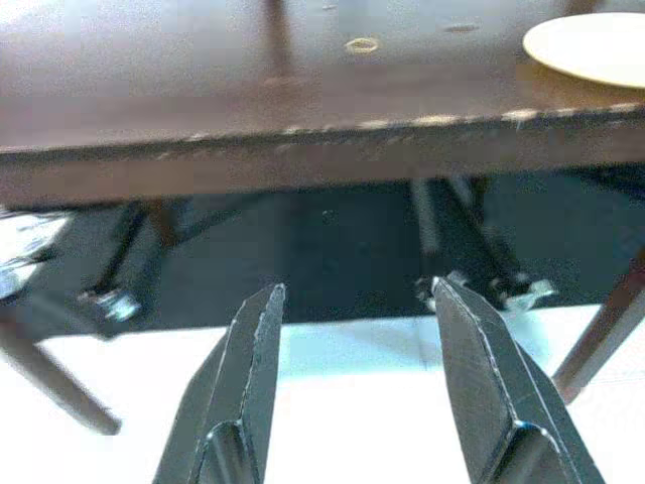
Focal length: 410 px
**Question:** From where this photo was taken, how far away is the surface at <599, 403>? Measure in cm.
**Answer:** 82 centimetres

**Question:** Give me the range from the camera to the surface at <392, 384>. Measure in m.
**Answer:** 0.89 metres

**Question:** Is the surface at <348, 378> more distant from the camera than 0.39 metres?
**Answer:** yes

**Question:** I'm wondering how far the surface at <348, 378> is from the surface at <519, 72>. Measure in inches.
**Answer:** 27 inches

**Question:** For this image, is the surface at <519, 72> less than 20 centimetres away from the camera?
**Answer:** no

